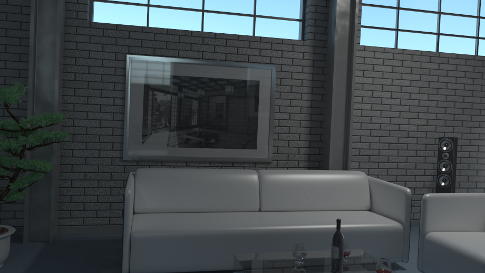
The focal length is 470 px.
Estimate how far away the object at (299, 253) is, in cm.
290.2
